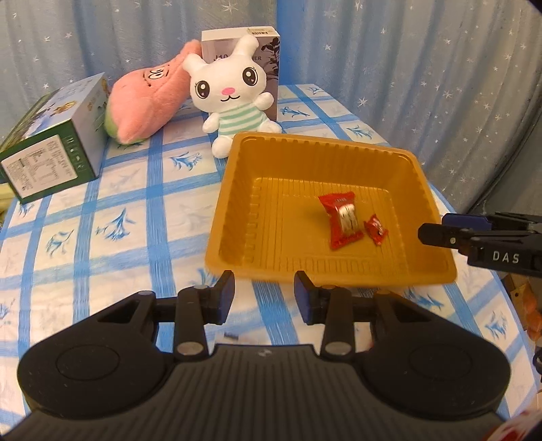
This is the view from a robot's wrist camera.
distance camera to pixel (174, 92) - 16 inches.
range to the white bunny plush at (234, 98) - 14 inches.
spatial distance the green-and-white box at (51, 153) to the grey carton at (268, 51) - 16 inches.
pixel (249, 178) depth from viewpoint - 14 inches.
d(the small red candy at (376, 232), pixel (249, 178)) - 7 inches.
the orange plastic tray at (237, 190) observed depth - 12 inches.
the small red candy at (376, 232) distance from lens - 12 inches.
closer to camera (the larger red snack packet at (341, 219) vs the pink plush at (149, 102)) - The larger red snack packet.
